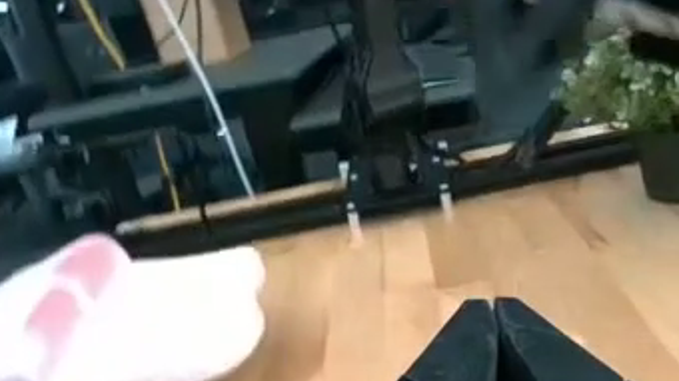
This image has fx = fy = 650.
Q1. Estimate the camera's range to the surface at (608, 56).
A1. 563 mm.

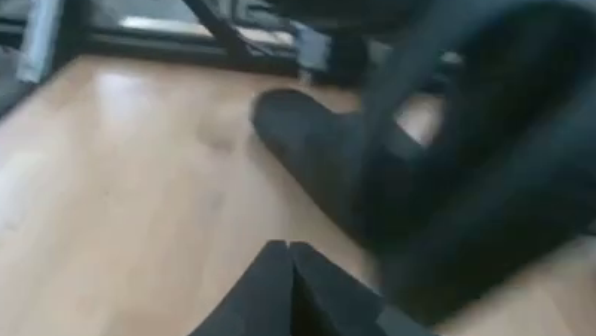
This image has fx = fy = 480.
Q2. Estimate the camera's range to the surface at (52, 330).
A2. 252 mm.

